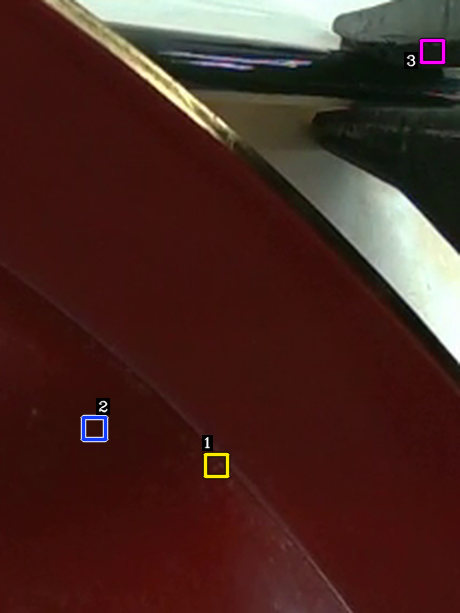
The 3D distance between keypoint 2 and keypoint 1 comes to 16 mm.
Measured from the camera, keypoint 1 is 111 mm away.
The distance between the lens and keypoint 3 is 97 mm.
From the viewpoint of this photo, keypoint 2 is 103 mm away.
